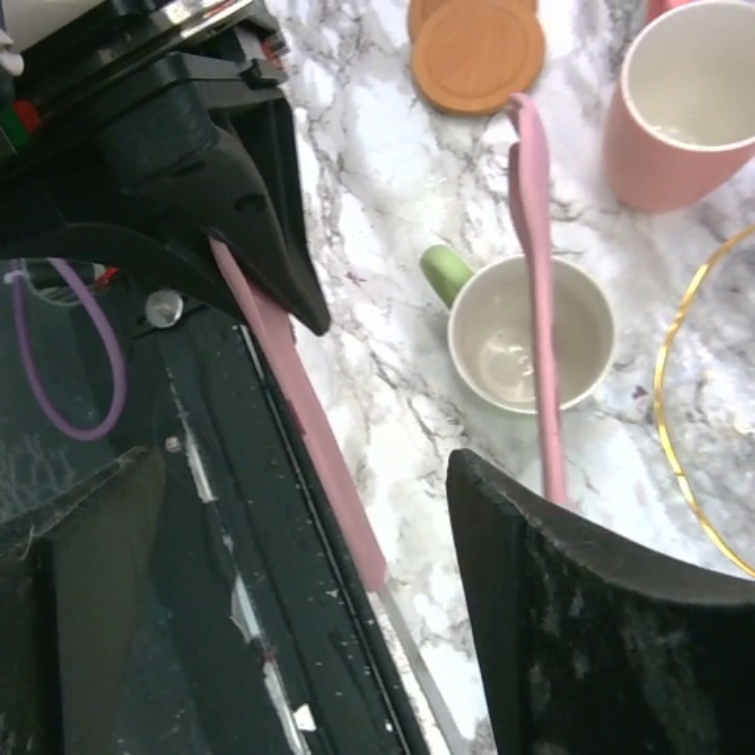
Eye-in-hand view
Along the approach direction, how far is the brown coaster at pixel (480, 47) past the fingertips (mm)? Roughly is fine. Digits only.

368

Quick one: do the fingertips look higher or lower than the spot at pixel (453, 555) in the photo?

higher

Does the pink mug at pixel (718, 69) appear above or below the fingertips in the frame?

above

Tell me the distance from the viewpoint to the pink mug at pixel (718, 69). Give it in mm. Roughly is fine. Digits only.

335

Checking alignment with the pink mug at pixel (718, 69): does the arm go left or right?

right

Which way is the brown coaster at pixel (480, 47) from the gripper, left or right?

right

